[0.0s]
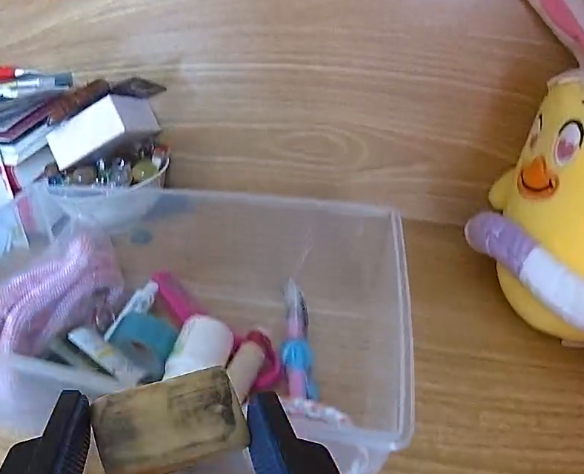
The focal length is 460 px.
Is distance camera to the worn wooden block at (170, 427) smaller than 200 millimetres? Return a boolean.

true

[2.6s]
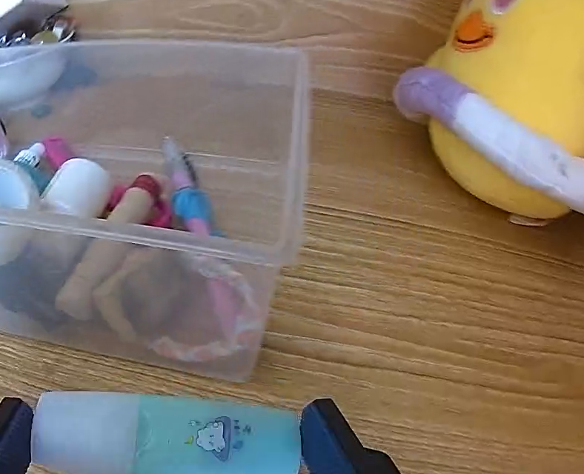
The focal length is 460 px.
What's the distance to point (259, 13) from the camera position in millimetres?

about 337 millimetres

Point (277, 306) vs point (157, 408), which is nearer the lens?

point (157, 408)

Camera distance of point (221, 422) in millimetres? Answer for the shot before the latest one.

about 112 millimetres

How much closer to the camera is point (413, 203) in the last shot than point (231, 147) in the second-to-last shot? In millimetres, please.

135 millimetres

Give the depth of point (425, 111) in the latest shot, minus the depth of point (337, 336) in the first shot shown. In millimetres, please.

-43 millimetres

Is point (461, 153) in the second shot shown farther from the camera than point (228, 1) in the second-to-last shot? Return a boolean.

false

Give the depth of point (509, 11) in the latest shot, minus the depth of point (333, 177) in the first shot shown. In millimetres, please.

-203 millimetres

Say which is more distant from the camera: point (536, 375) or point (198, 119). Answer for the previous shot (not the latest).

point (198, 119)

